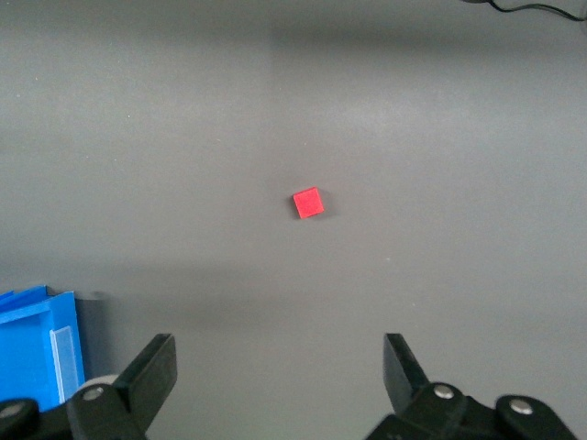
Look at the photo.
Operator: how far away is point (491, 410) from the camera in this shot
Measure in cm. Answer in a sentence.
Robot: It's about 10.4 cm away.
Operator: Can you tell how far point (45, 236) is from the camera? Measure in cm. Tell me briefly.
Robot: Estimated at 56.8 cm.
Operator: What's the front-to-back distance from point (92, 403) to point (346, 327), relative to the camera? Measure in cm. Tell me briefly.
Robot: Roughly 48.0 cm farther from the camera.
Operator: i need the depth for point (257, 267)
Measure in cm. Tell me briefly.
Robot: About 56.8 cm.
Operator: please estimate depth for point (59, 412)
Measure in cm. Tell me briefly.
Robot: 10.4 cm from the camera.
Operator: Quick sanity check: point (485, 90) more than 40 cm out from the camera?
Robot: Yes.
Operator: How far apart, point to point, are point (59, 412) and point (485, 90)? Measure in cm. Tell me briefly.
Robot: Around 60.0 cm.
